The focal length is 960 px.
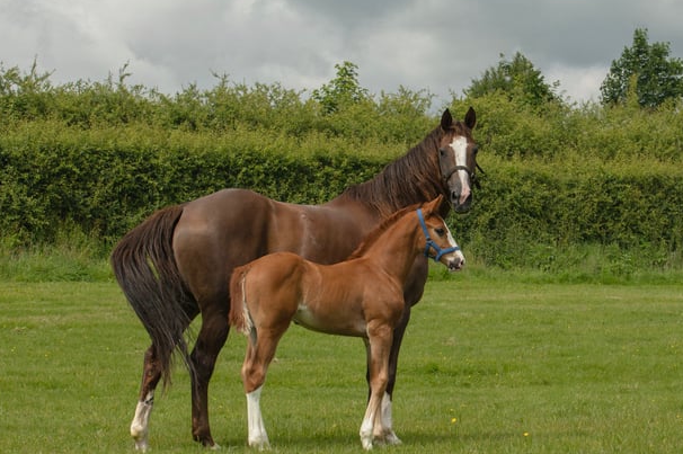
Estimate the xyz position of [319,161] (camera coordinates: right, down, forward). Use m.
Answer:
(-0.51, -1.53, 22.55)

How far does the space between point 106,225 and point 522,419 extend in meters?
13.4

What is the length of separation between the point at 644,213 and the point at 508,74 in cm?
4026

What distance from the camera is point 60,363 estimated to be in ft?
42.6

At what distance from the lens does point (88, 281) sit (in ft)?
66.9

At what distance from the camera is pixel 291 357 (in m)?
14.1

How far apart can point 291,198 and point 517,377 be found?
1003 cm

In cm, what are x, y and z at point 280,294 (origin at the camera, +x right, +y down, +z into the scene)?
(-48, 52, 748)

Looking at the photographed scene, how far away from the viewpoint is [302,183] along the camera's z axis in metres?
22.2

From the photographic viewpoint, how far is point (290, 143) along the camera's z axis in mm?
22718

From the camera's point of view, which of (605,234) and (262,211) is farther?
(605,234)

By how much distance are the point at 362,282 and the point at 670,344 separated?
9085 mm

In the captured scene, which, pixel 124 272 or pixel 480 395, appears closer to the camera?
pixel 124 272

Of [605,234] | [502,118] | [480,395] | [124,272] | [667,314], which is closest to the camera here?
[124,272]

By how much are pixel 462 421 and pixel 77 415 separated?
154 inches

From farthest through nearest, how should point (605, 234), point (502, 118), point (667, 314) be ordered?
point (502, 118) → point (605, 234) → point (667, 314)

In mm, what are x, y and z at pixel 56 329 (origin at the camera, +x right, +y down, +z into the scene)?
(-4446, 1603, 15088)

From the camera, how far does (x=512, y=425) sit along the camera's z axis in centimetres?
943

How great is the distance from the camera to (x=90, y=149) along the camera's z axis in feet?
68.8

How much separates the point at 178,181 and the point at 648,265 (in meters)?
12.1

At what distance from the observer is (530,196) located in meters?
24.0

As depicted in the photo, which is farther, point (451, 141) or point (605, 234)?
point (605, 234)

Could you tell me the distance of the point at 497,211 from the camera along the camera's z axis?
23.5 meters
